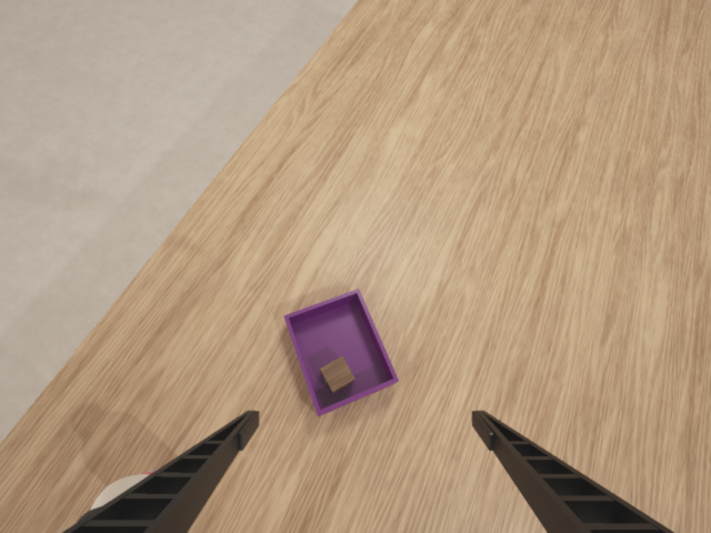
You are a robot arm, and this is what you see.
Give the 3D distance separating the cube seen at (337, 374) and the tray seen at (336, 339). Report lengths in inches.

It's about 2.2 inches.

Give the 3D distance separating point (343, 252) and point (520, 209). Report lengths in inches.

It's about 11.3 inches.

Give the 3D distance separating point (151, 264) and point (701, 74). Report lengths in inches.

It's about 41.6 inches.

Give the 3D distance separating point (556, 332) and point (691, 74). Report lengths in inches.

It's about 25.7 inches.

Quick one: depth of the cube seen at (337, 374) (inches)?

Close to 16.9 inches.

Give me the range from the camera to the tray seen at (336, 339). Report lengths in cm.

Roughly 47.7 centimetres from the viewpoint.

